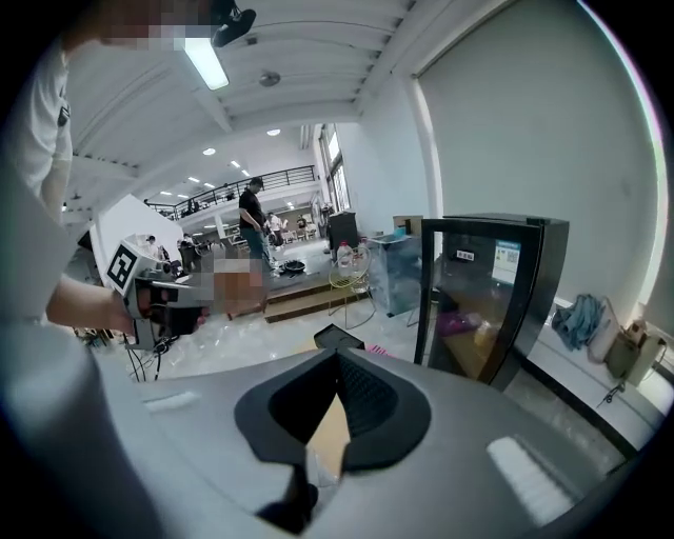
The depth offset of the spot at x=289, y=303 relative to the spot at x=403, y=256 is 0.72 meters.
Of the spot at x=290, y=320 and the spot at x=424, y=191, the one sitting further away is the spot at x=290, y=320.
The distance between the lens and the spot at x=341, y=265 is 2.43 meters.
Between the spot at x=289, y=303 and the spot at x=481, y=232, the distance is 2.23 meters.
In this image, the depth of the spot at x=481, y=232 is roughly 0.34 meters.
The camera is separated from the spot at x=214, y=321 by 2.18 meters.
